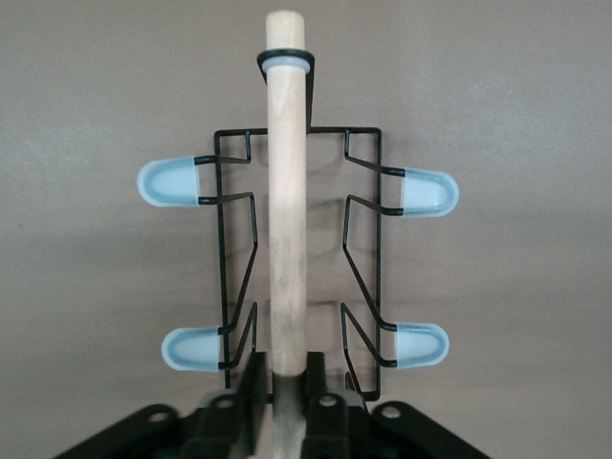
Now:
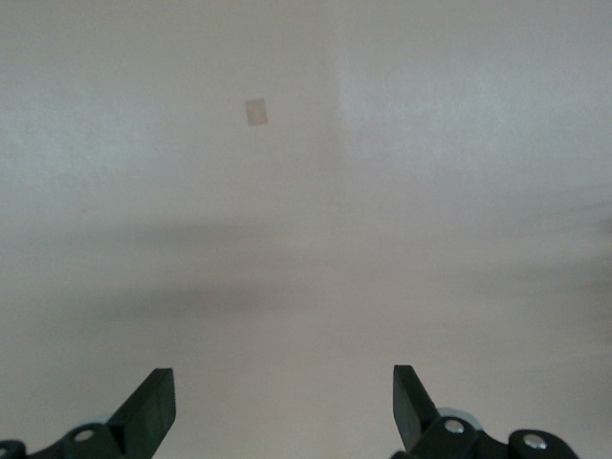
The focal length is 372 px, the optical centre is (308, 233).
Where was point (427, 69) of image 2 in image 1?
[552, 18]
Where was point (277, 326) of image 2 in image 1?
hidden
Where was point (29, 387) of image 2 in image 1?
out of view
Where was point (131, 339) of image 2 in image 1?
[90, 420]
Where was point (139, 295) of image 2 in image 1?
[103, 355]
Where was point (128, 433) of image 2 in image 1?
on the gripper
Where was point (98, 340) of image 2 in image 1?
[39, 422]
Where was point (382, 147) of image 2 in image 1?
[479, 137]
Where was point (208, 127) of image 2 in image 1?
[216, 101]
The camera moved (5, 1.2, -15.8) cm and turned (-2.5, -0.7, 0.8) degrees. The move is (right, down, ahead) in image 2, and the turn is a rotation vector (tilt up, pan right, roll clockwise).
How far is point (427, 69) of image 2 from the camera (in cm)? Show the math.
Same point in image 1: (552, 18)
Lens distortion: small
With the camera's turn undone = (552, 18) rotated by (2.5, 0.7, -0.8) degrees = (562, -10)
Disparity in x = 562 - 427 = 135 px
Pixels from centre = 562 - 308 = 254 px
Depth = (focal length × move right - pixels from centre × move ahead) / disparity = (372 × 5 - 254 × (-15.8)) / 135 = (1860 - (-4013.2)) / 135 = 5873.2 / 135 = 43.5 cm
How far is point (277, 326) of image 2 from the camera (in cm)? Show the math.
Same point in image 1: hidden, so can't triangulate
Depth ≈ 48.8 cm
